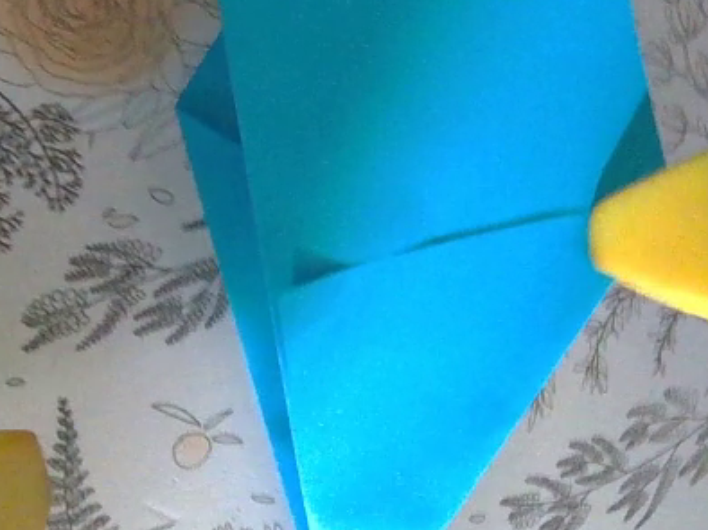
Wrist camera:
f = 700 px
- From point <601, 428>, how far is point <63, 211>? (in inches)
= 6.6
- what is distance of point <254, 491> to the camera
(in inches)
= 6.7
- Please tell me the depth of point <601, 428> as seen from the camera. (in inches)
= 8.7
- Which has more distance from the camera: point <117, 252> or point <595, 469>?
= point <595, 469>
- how far away is point <480, 261> from the camera in this shot
(in inches)
= 6.1
